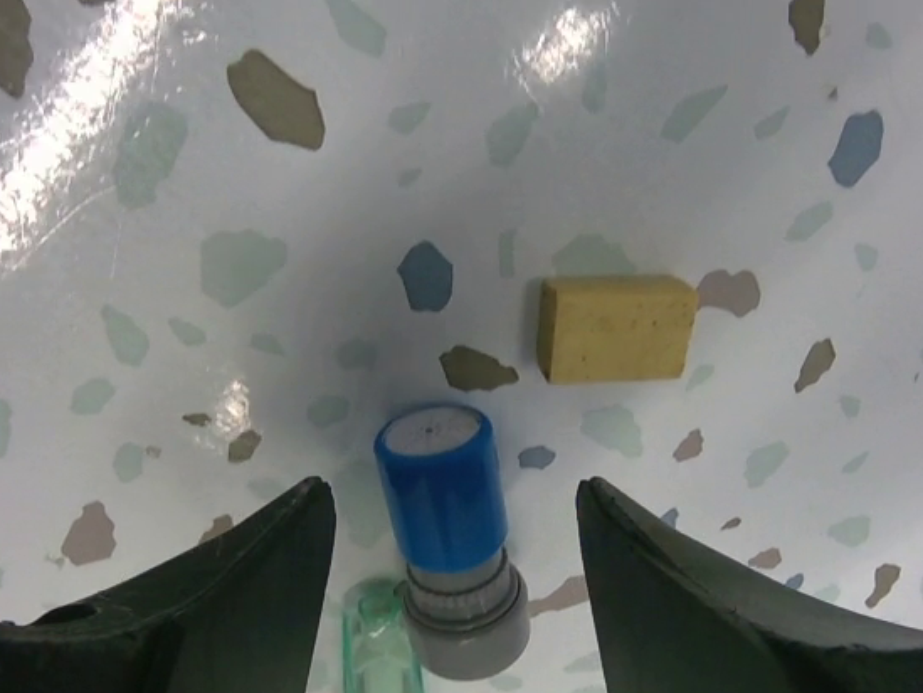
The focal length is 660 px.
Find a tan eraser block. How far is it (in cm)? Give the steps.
Position in the image: (619, 327)
Edges: (538, 329), (691, 329)
Size in pixels = 691 - 538 = 153 px
Actual size ~ 3.4 cm
Depth = focal length * actual size / size in pixels = 660 * 3.4 / 153 = 14.7 cm
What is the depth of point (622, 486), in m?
0.184
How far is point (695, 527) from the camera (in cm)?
19.5
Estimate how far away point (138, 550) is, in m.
0.171
